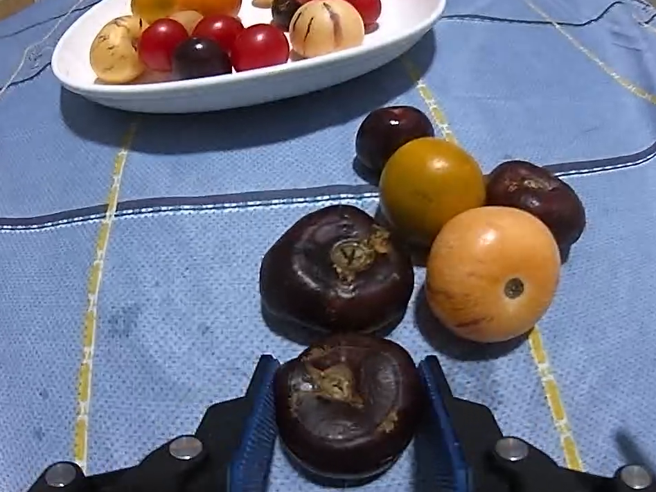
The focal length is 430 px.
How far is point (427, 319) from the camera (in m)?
0.141
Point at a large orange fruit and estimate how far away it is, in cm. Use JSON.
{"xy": [493, 265], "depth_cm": 11.4}
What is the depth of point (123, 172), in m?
0.178
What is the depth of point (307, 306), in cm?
12.1
